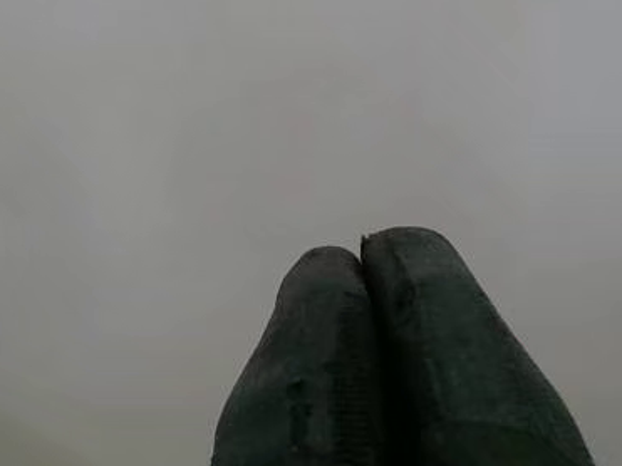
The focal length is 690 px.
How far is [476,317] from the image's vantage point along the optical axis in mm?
72

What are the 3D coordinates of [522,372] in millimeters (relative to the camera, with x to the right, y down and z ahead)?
(20, 13, 66)

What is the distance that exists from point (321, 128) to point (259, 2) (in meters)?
0.100

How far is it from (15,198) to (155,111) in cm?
10.6

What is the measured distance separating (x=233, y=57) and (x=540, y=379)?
400 mm

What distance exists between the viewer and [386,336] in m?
0.075

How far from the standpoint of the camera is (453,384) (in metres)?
0.064

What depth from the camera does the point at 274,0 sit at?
42.8 centimetres

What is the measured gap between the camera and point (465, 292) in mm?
77

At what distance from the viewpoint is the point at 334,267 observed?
0.277 ft

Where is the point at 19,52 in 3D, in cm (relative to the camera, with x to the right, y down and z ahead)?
(-17.1, -10.6, 39.7)

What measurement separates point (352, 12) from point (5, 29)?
0.703ft

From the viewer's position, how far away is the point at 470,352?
0.220 ft

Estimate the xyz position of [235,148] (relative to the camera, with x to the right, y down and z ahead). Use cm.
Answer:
(-5.2, -5.9, 47.2)

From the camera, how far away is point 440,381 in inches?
2.55

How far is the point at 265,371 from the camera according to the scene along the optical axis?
0.069m

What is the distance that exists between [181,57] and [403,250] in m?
0.372
